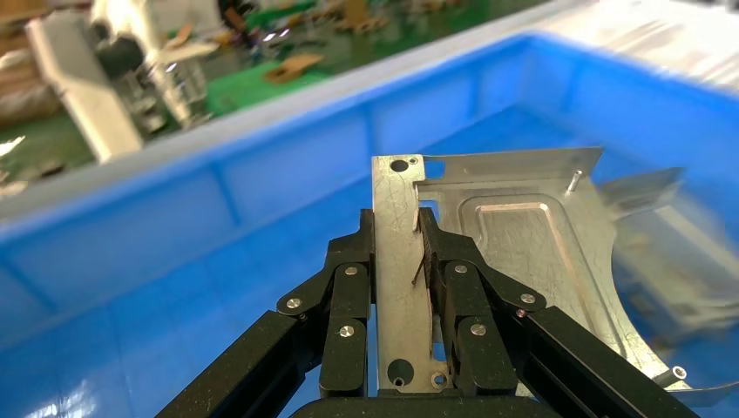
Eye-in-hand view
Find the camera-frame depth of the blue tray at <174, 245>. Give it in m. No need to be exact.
Depth: 0.30 m.
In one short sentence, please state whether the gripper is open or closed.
The gripper is nearly closed, with its fingers on either side of part of a metal piece.
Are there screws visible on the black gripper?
Yes, several are visible.
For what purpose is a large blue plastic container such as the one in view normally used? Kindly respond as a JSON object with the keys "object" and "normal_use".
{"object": "blue plastic container", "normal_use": "holding, storing and transporting items"}
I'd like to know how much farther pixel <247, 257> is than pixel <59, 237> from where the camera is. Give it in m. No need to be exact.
Pixel <247, 257> is farther by 0.06 m.
